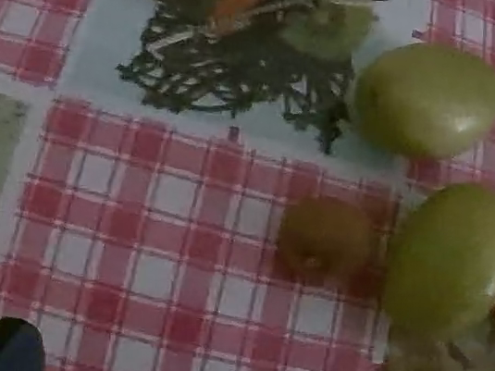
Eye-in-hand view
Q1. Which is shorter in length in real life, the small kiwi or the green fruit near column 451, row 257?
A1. the small kiwi

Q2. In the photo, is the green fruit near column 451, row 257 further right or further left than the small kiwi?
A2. right

